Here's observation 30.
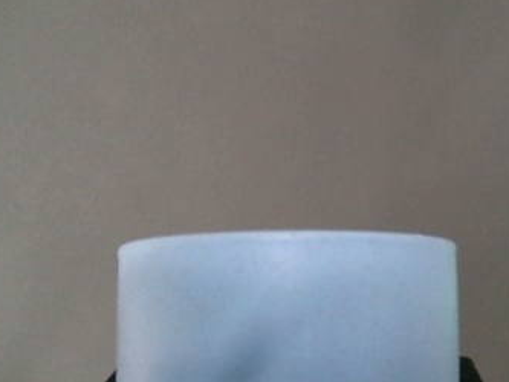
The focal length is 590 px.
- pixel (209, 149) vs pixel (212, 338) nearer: pixel (212, 338)
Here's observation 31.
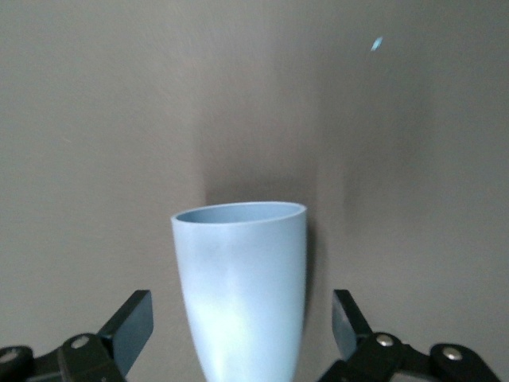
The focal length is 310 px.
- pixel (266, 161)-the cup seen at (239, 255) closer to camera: cup seen at (239, 255)
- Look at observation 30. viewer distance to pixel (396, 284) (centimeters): 11
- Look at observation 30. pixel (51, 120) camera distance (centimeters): 55
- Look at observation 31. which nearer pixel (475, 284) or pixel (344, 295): pixel (344, 295)
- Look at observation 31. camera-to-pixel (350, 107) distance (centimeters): 22
